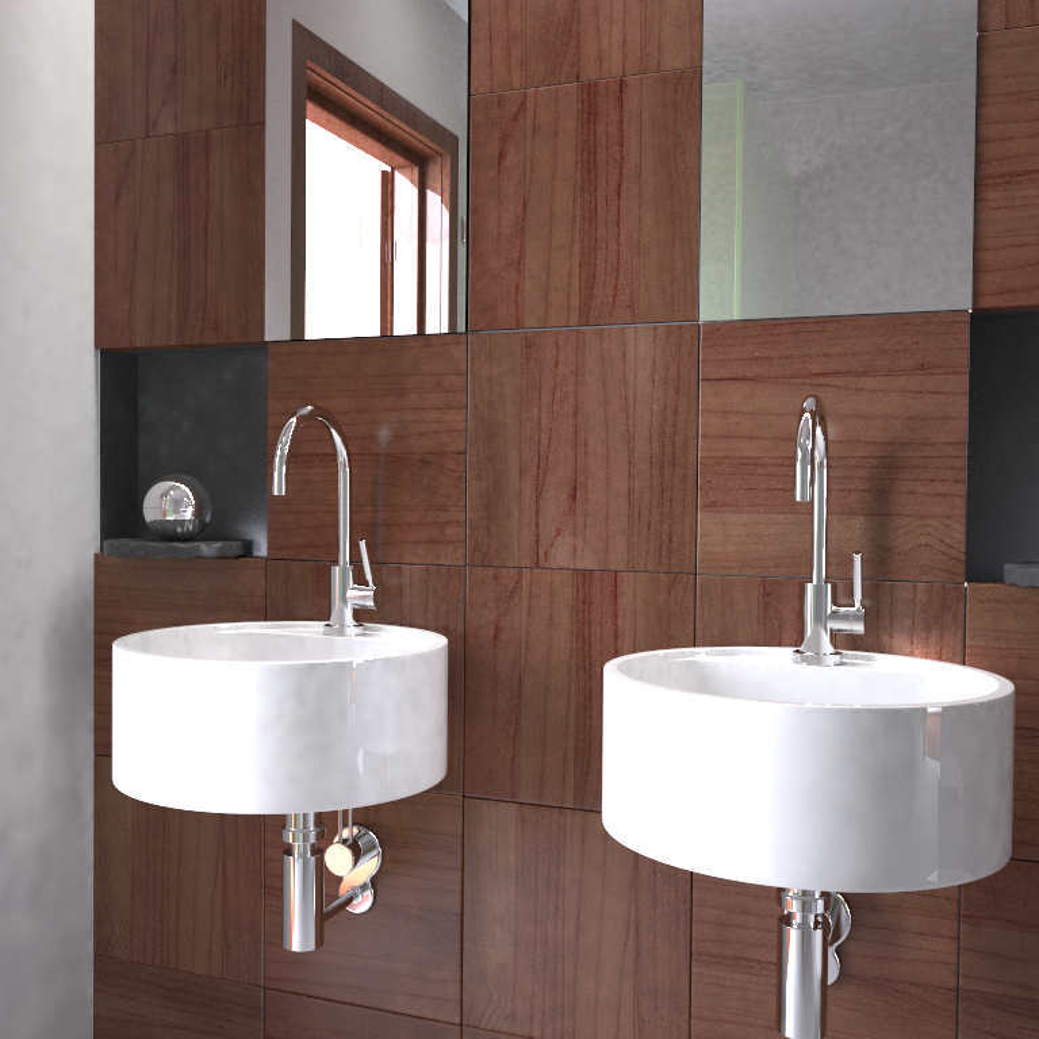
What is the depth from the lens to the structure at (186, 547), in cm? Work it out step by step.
Edges: (102, 547), (252, 550)
Actual size parallel to the image plane ≈ 22.8 cm
Apparent size = √((252 − 102)² + (550 − 547)²) = 150 px
Focal length ≈ 1200 px
Distance from the camera = focal length × actual size / apparent size = 1200 × 22.8 / 150 = 182.4 cm
